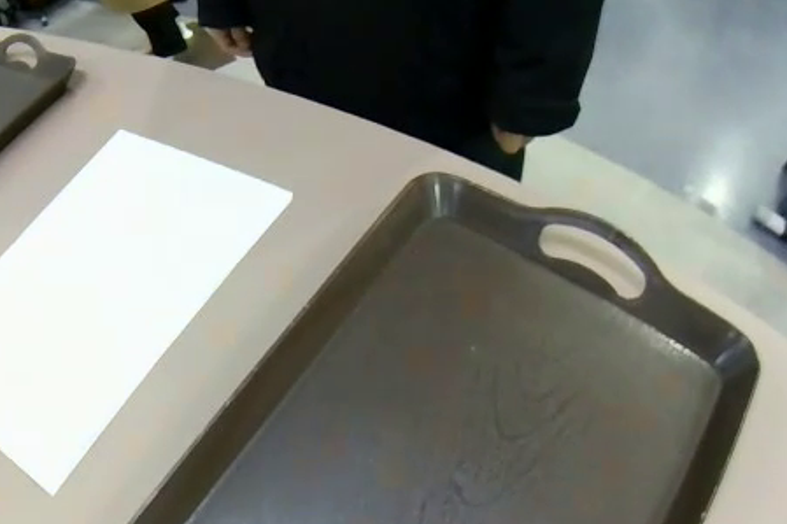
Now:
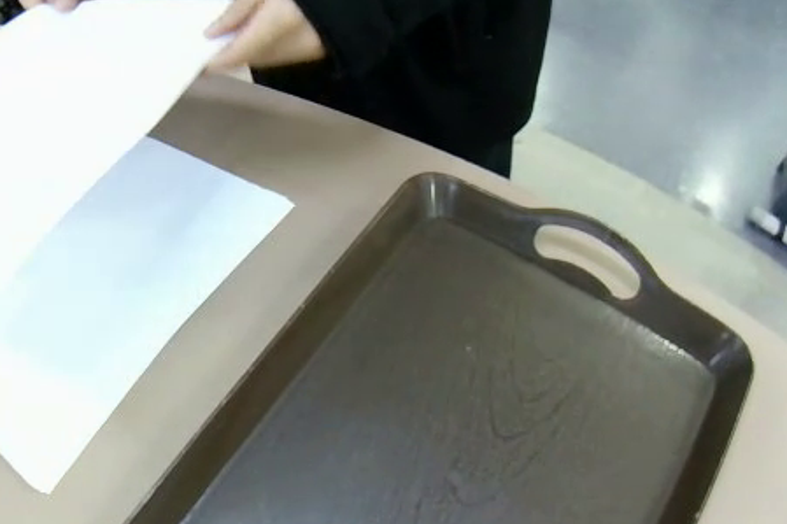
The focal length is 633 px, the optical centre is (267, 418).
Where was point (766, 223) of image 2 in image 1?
[772, 223]
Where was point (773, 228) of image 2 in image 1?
[779, 228]
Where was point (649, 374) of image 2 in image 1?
[654, 373]
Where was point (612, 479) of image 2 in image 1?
[618, 479]
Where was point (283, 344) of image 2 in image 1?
[287, 344]
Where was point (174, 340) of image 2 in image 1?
[178, 341]
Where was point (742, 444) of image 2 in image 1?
[748, 443]
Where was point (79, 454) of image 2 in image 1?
[83, 455]
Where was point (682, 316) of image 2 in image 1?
[688, 315]
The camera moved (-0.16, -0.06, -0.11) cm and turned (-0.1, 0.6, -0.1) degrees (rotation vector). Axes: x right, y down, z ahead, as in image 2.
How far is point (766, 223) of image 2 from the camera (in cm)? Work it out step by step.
Same point in image 1: (772, 223)
Lens distortion: too large to triangulate
Depth ≈ 134.1 cm
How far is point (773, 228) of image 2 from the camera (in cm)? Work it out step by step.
Same point in image 1: (779, 228)
Lens distortion: too large to triangulate
Depth ≈ 133.3 cm
